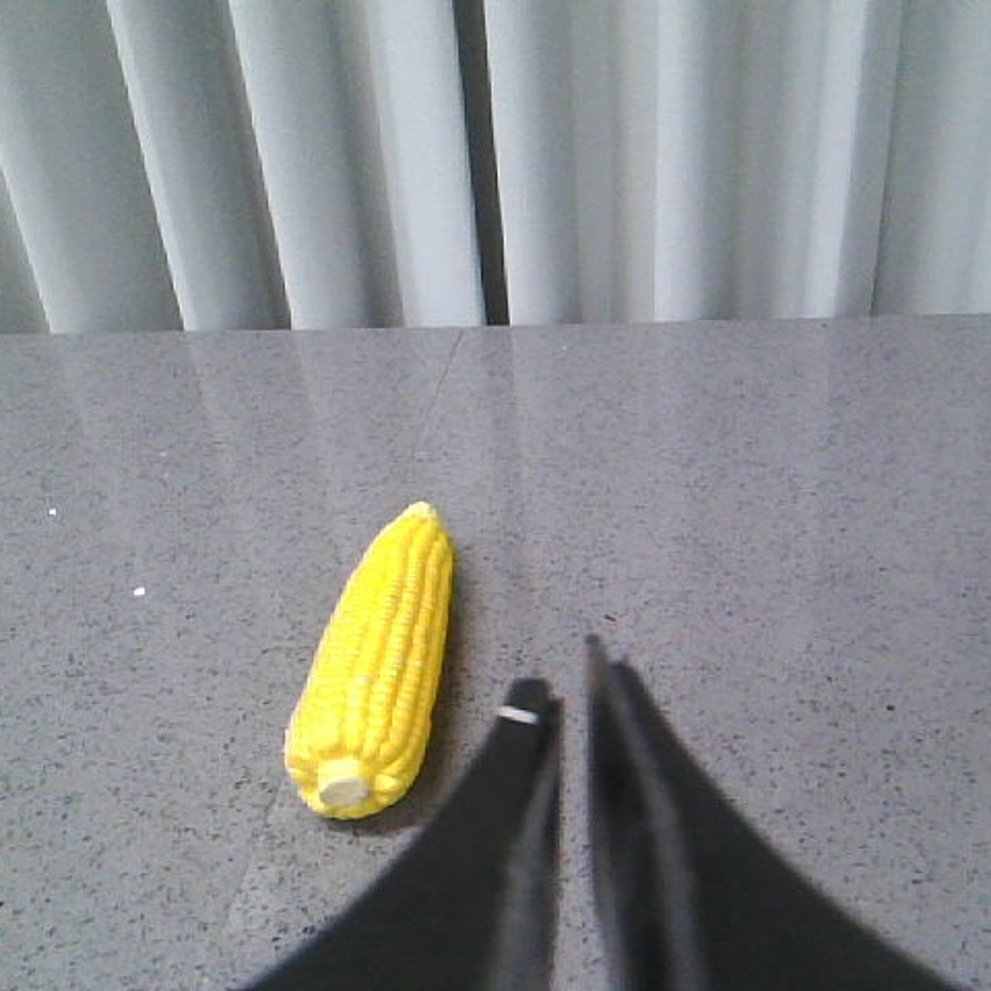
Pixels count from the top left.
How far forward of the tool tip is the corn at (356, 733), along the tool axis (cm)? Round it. 20 cm
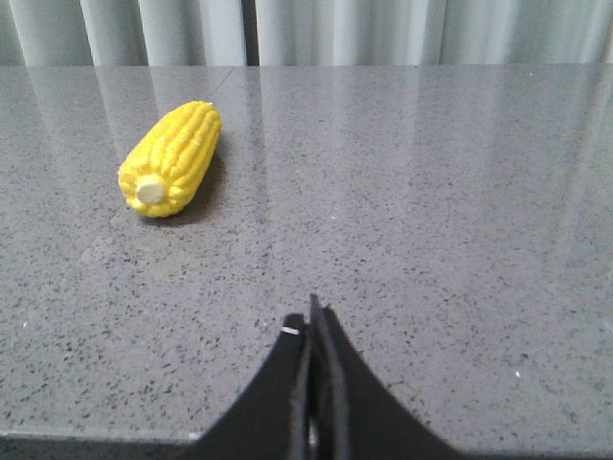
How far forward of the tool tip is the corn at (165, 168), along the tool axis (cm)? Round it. 19 cm
